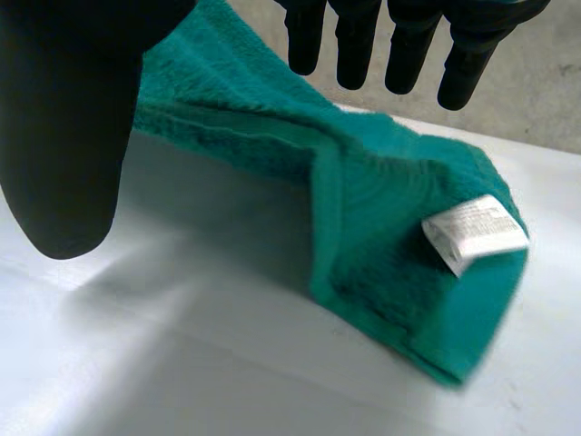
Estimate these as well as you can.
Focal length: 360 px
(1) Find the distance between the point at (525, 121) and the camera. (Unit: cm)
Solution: 52.1 centimetres.
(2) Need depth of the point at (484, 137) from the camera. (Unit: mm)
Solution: 528 millimetres.
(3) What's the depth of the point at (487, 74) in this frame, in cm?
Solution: 51.2 centimetres.
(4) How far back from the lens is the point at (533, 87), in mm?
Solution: 500 millimetres.
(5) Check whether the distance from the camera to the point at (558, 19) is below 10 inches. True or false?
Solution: False.
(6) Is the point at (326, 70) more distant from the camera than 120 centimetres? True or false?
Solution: False.
